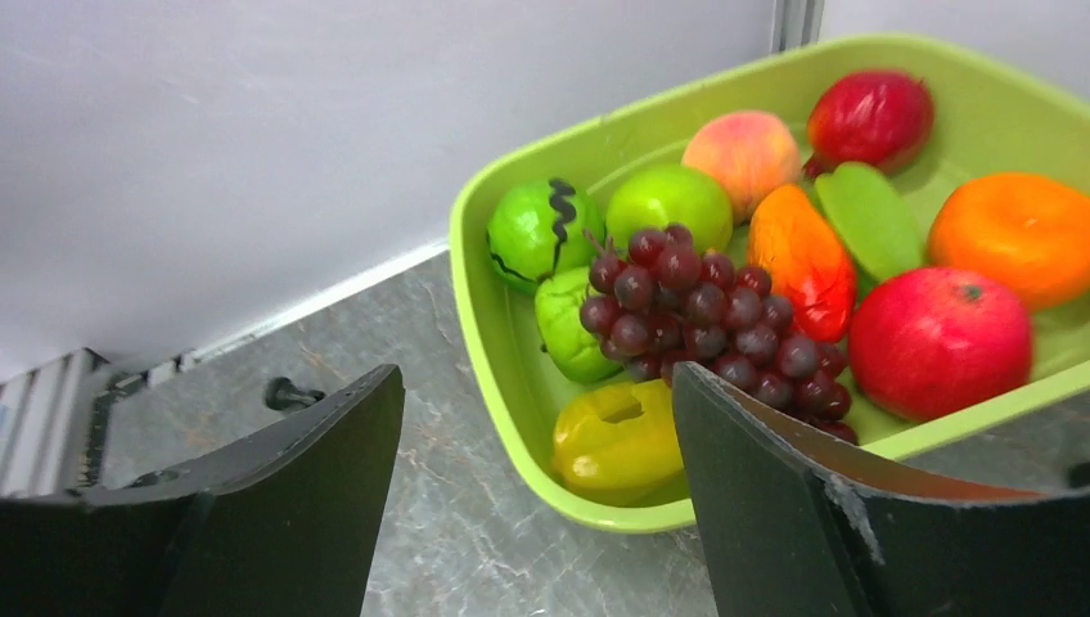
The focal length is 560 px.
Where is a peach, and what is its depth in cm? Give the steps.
Position in the image: (743, 147)
Endpoints: (713, 119), (773, 190)
Size in the image = sqrt((773 - 713)**2 + (190 - 119)**2) = 93 px
Real size ~ 6.3 cm
Depth = focal length * real size / size in the image = 560 * 6.3 / 93 = 37.9 cm
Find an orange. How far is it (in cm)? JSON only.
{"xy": [1012, 221], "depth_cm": 29.0}
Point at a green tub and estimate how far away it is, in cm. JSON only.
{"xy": [1012, 122], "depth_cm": 33.3}
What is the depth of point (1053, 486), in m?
0.261
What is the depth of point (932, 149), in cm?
38.0
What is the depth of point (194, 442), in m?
0.393
